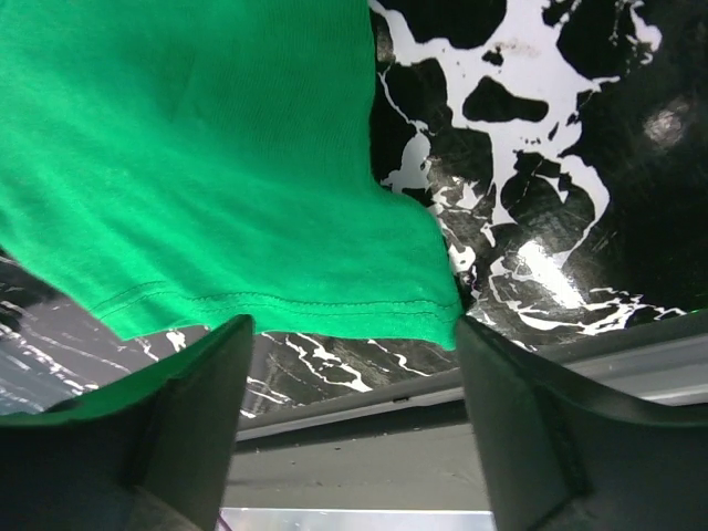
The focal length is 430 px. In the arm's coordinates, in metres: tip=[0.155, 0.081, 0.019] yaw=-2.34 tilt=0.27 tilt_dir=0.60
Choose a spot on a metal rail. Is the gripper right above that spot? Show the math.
Metal rail: pixel (364, 441)
Where the gripper would land: (359, 309)
Error right in the image ≈ 0.000 m
Error up in the image ≈ -0.144 m
Image right, in the arm's axes = (cos(yaw), sin(yaw)) = (cos(-2.34), sin(-2.34)) = (-0.696, -0.718)
Image up, in the arm's axes = (-sin(yaw), cos(yaw)) = (0.718, -0.696)
Move = error right × image right + error up × image up = 0.000 × (-0.696, -0.718) + (-0.144) × (0.718, -0.696) = (-0.103, 0.100) m
Target = tip + move = (0.155, 0.081) + (-0.103, 0.100) = (0.052, 0.181) m
Length of the move = √((-0.103)² + 0.100²) = 0.144 m
Lined up (within 0.02 m)? 0.144 ≥ 0.02, so no
